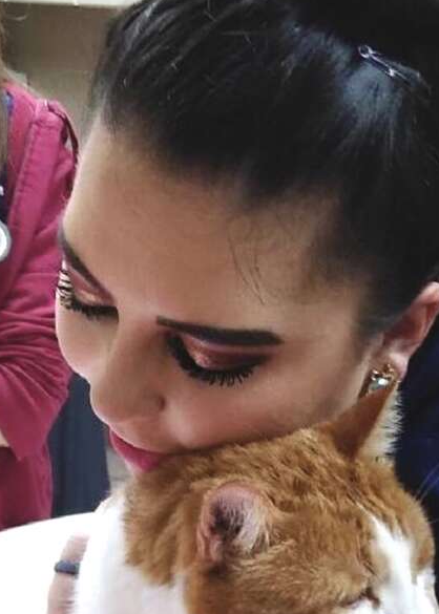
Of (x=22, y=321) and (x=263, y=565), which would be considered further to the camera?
(x=22, y=321)

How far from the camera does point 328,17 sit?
65cm

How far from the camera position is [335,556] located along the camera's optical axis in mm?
680

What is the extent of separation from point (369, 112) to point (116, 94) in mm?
168

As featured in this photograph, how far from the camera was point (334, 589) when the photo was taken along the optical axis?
2.23 ft

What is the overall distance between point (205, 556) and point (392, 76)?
32cm

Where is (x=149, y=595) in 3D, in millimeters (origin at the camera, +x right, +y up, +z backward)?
(-50, -206, -737)

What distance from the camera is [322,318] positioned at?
0.66m

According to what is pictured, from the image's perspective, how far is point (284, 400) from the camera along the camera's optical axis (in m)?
0.70

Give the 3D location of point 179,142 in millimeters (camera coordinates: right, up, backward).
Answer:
(-24, 97, -639)

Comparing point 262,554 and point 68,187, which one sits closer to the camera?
point 262,554

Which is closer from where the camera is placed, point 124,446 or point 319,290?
point 319,290

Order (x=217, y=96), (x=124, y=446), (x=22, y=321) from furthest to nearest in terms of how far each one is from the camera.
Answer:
(x=22, y=321), (x=124, y=446), (x=217, y=96)

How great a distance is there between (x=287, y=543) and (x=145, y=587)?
13 centimetres

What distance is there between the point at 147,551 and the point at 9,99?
950mm

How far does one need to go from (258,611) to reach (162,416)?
0.49ft

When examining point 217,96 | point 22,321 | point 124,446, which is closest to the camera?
point 217,96

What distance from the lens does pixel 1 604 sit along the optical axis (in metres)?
1.12

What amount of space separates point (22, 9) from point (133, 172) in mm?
3441

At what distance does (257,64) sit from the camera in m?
0.62

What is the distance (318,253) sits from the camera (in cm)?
65

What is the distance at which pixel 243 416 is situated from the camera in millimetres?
704

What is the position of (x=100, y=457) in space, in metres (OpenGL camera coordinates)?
(-0.20, -0.25, -1.74)
